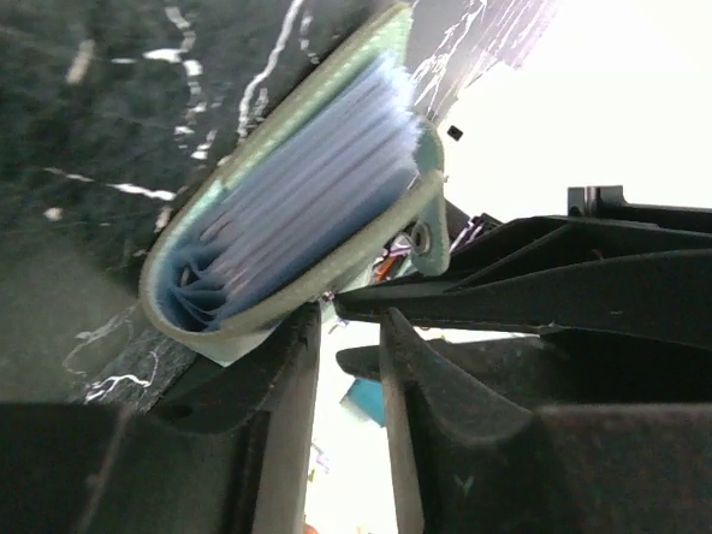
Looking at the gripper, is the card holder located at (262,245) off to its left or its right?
left
